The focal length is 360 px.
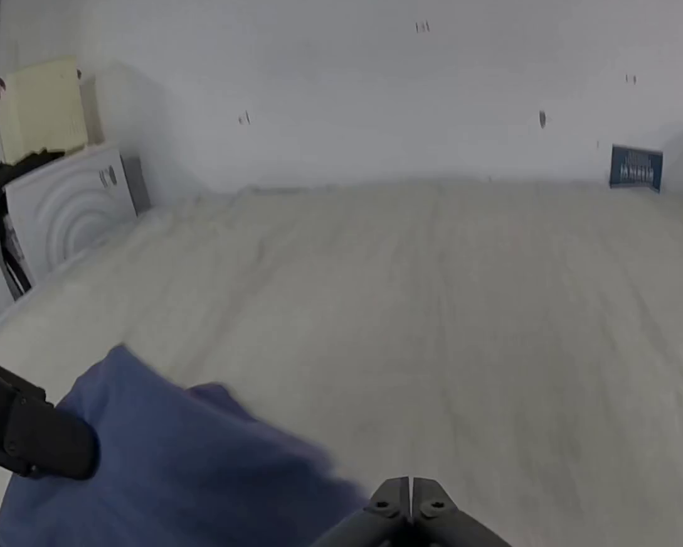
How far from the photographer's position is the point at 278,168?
49.49 inches

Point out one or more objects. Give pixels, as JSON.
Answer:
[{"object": "shirt", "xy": [179, 484]}]

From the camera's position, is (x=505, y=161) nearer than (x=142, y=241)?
No

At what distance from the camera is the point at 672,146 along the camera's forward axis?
28.39 inches

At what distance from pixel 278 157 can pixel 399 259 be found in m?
0.914

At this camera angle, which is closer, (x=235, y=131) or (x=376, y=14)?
(x=376, y=14)

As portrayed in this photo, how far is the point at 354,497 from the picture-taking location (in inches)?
7.72

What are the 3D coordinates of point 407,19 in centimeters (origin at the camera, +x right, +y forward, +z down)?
(14.9, 89.5, -76.4)

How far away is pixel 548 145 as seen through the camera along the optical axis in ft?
2.952

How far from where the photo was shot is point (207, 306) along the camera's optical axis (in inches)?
18.15

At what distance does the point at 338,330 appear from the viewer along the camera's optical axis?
360mm

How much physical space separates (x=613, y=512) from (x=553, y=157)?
3.379ft

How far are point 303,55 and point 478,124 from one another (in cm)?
60.4

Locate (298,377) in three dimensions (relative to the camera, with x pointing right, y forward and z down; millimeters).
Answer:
(-41, 310, 91)

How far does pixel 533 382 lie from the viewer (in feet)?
0.810

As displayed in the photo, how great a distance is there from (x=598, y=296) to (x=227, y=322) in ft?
1.415

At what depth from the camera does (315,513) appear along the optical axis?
0.191 m

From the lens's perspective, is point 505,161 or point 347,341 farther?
point 505,161
